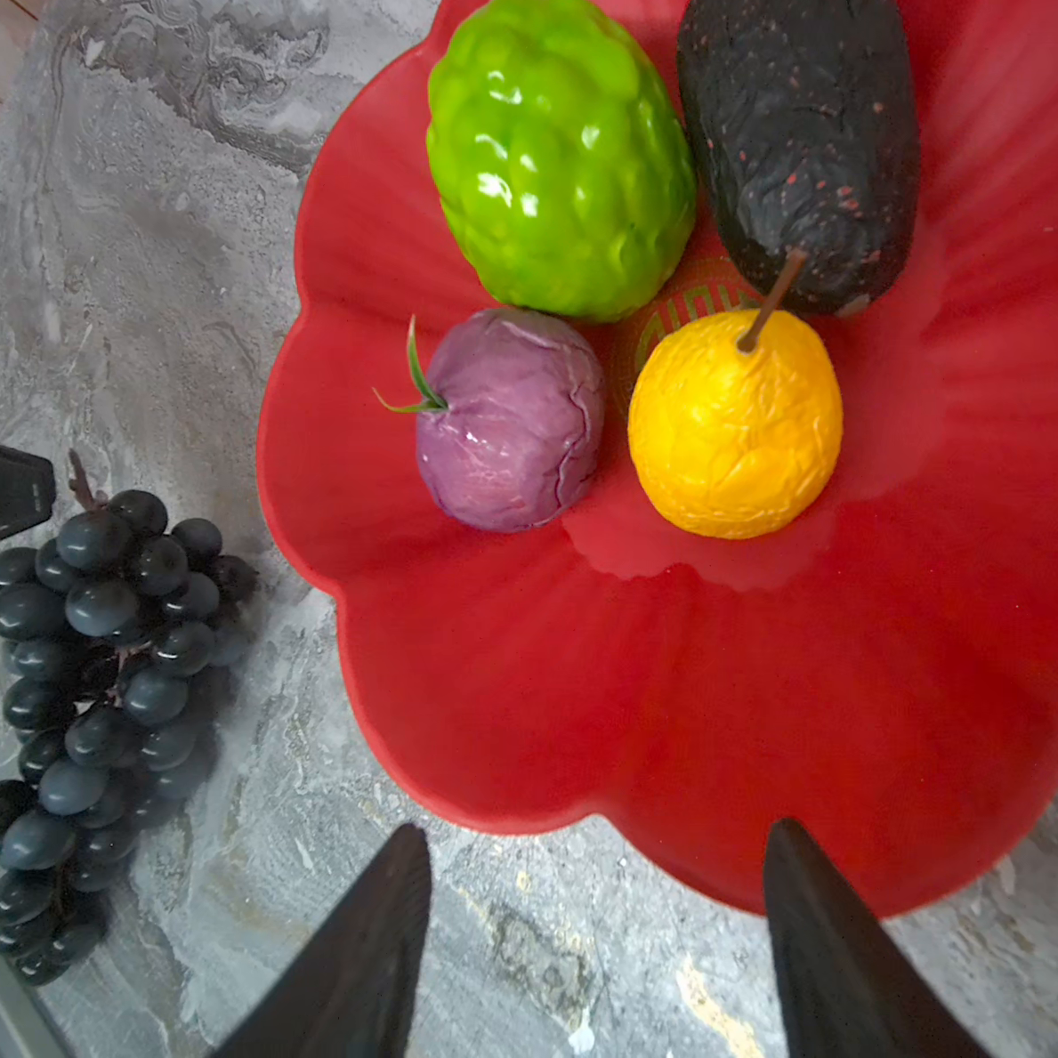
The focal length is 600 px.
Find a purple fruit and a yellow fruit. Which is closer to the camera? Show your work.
Purple fruit: at (511, 410), depth ≈ 14.6 cm
Yellow fruit: at (730, 418), depth ≈ 11.9 cm
Comparison: 11.9 < 14.6
Answer: yellow fruit
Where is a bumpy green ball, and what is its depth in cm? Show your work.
Pixel: (564, 177)
Endpoints: (443, 206), (671, 106)
Apparent size = √((671 − 443)² + (206 − 106)²) = 249 px
Physical size ≈ 5.9 cm
Depth = focal length × physical size ÷ apparent size = 600 × 5.9 ÷ 249 = 14.2 cm
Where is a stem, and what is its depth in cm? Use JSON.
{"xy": [802, 254], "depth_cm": 12.4}
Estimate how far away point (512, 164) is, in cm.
13.7
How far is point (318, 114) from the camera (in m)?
0.282
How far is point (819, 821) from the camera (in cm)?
11.5
